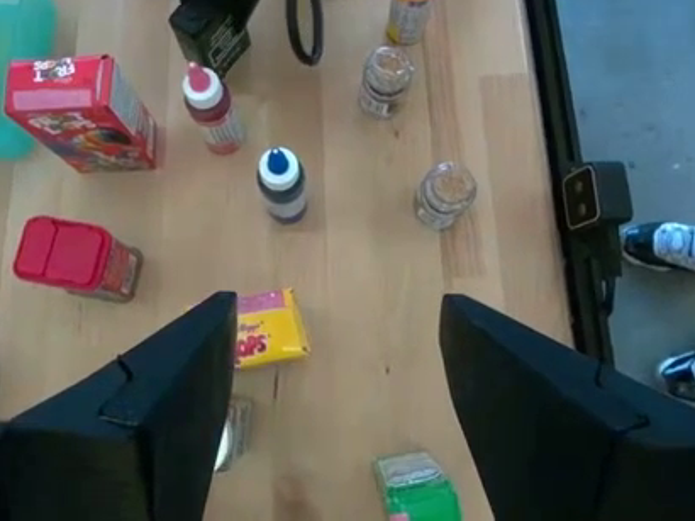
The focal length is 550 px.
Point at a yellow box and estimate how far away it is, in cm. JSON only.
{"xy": [272, 335], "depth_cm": 32.0}
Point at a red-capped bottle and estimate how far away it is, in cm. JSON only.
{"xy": [207, 97], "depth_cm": 39.8}
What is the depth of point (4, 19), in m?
0.541
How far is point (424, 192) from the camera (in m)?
0.419
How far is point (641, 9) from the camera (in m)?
1.396
